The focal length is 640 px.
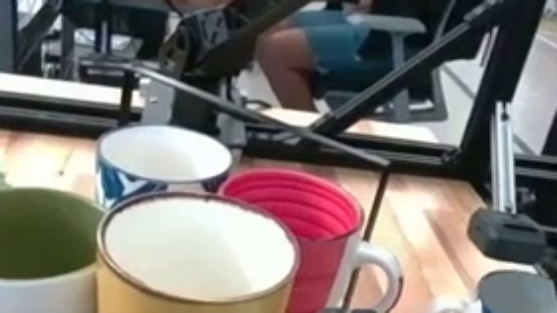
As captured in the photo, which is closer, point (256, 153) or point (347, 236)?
point (347, 236)

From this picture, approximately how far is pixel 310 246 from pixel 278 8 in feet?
1.128

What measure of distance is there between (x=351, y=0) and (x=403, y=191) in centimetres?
115.6

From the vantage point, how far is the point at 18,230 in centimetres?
36.9

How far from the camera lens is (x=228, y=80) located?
74.9 cm

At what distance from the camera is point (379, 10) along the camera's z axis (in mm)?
1813

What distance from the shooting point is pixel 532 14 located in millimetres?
742

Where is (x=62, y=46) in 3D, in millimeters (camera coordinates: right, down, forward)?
(-955, -479, 2933)

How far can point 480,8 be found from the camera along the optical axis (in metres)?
0.755

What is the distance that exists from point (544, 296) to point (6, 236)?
12.98 inches

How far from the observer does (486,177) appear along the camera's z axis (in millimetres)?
813

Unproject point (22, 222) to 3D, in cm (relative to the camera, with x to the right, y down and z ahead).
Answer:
(-14.7, 3.9, 37.0)

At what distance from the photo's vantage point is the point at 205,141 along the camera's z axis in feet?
1.405

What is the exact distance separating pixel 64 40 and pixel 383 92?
2.456 m

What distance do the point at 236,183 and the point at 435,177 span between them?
0.491 metres

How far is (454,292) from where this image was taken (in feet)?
1.933

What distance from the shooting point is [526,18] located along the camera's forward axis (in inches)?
29.33

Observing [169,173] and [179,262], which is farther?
[169,173]

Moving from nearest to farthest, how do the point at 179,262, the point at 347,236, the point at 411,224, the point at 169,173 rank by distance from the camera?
the point at 179,262
the point at 347,236
the point at 169,173
the point at 411,224

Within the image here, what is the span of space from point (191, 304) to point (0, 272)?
0.161 meters

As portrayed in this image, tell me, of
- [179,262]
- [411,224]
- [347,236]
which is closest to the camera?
[179,262]

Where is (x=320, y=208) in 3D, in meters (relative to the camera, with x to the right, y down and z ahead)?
(0.026, 0.033, 0.397)
